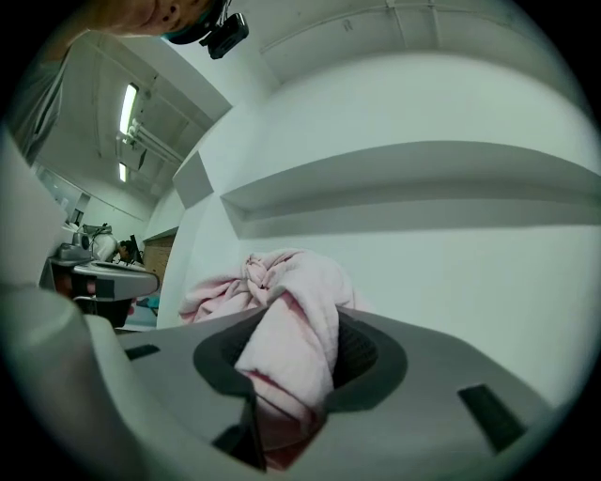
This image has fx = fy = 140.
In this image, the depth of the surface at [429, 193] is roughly 318 millimeters.
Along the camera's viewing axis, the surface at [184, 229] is 606 millimeters out.
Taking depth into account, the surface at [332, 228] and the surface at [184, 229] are 715 millimeters apart.
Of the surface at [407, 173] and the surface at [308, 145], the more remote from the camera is the surface at [308, 145].
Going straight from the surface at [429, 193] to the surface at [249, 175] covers 599 millimeters.
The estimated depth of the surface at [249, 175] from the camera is 484 millimeters.
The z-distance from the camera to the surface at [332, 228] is 437 millimeters.
